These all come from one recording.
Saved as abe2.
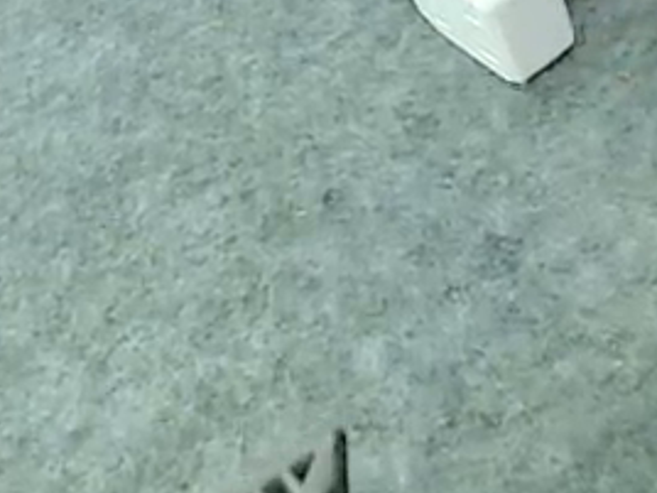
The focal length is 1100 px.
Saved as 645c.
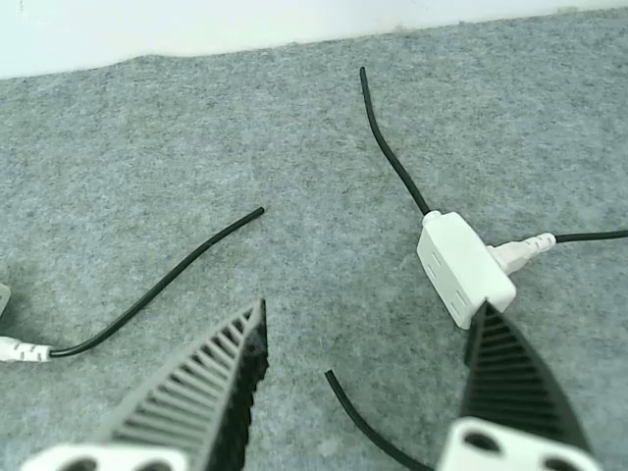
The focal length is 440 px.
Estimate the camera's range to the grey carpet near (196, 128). About 28.5 centimetres from the camera.
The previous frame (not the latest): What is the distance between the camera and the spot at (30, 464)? Somewhere near 27.5 centimetres.
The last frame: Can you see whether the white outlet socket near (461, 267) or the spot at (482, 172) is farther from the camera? It would be the spot at (482, 172).
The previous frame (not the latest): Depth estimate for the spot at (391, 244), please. Roughly 26.3 centimetres.
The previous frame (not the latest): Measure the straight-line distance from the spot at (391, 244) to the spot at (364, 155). I get 3.1 centimetres.
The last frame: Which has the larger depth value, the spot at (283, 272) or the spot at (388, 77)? The spot at (388, 77) is farther.
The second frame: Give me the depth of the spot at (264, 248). 23.7 centimetres or so.
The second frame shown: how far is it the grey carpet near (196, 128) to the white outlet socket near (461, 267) It's about 18.7 centimetres.
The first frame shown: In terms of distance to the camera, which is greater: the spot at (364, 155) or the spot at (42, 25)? That would be the spot at (42, 25).
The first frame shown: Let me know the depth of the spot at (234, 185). The depth is 29.9 centimetres.
